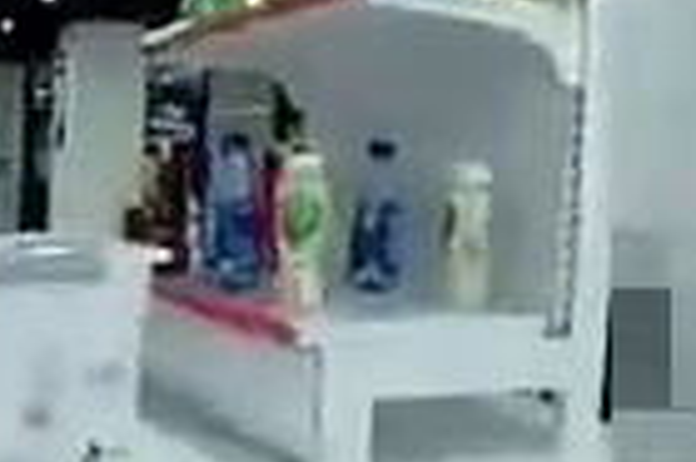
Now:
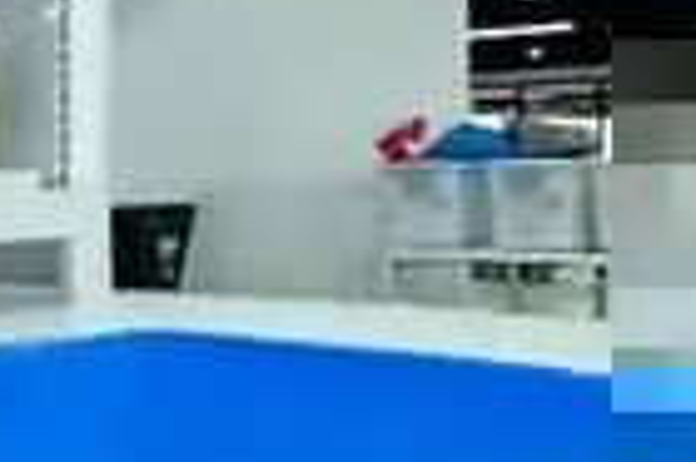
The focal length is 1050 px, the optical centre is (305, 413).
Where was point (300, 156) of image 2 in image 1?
out of view
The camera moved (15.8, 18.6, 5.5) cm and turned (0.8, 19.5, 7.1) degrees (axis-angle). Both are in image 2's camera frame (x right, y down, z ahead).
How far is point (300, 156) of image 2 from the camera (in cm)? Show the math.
Same point in image 1: out of view, so can't triangulate
Estimated depth ≈ 294.7 cm
